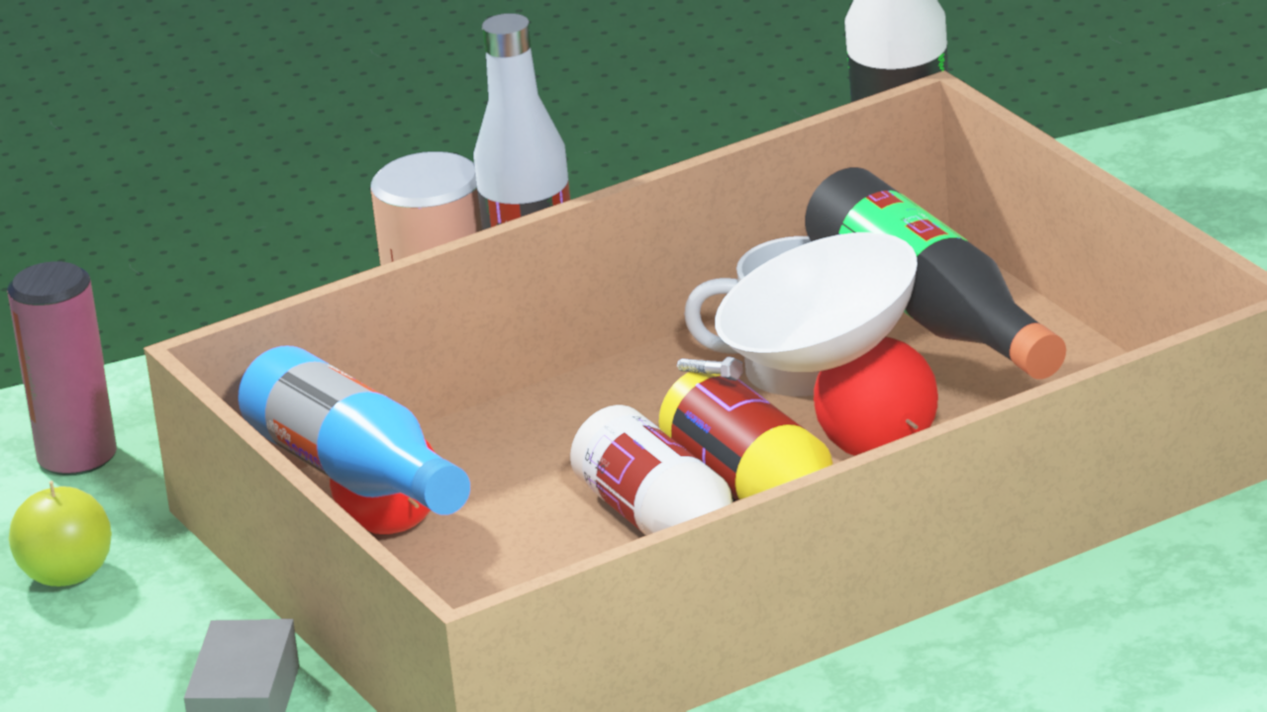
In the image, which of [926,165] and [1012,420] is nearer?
[1012,420]

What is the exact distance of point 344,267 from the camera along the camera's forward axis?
5251 mm

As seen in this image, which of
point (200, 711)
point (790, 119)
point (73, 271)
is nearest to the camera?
point (200, 711)

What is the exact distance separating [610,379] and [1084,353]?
0.311 m

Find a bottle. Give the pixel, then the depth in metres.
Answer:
(943, 270), 3.016 metres

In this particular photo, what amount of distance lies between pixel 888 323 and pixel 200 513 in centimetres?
44.9

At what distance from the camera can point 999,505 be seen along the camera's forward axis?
9.551ft

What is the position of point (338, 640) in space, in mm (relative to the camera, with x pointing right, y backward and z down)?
(-176, -2897, 170)

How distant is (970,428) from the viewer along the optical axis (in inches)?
113.18

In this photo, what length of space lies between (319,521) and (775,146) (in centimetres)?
51.3

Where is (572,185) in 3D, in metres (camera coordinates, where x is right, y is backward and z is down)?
(-0.067, -5.372, -0.189)

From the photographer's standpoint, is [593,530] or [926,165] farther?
[926,165]

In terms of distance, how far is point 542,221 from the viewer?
3.146 meters

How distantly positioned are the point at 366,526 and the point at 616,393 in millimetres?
232

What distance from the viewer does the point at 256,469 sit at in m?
2.927

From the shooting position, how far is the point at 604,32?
5.704m

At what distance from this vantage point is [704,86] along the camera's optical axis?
18.233 ft

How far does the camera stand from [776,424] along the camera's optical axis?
9.822 feet
